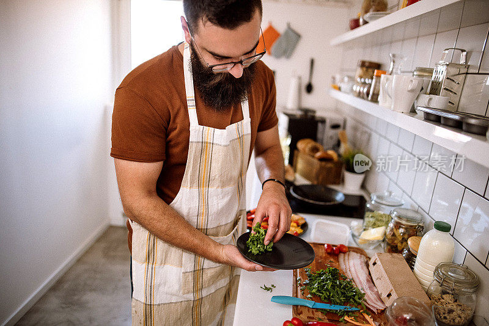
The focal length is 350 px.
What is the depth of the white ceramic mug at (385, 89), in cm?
122.5
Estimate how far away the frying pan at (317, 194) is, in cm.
189.9
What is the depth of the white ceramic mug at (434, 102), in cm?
99.2
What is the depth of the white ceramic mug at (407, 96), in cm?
109.7
